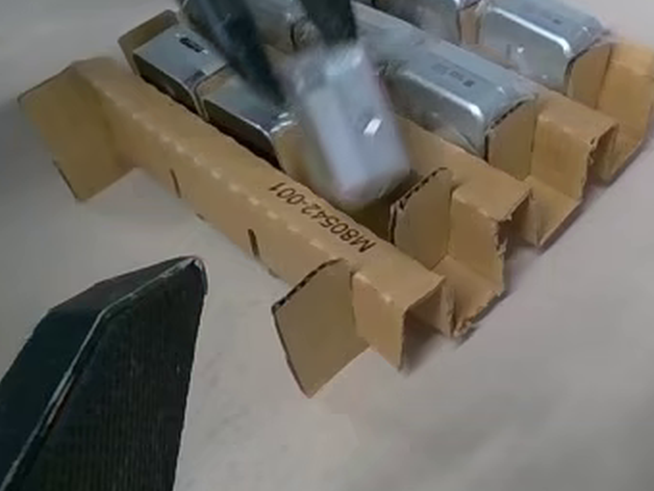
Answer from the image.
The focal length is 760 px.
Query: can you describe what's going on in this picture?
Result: a dark gripper is holding a blurry silvery block over some folded cardboard holders on a pale surface. more shiny silver blocks are sitting in rows in the cardboard. another dark, ridged finger pokes in from the lower left.
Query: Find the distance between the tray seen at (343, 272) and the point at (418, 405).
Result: about 4.7 cm
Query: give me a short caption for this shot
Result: gripper moving a silver block at cardboard holders
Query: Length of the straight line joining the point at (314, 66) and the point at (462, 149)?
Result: about 5.6 cm
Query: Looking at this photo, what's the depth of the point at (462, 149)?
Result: about 24.6 cm
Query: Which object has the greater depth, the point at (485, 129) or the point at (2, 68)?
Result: the point at (2, 68)
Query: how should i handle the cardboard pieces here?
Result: gently, so they don't bend or tear
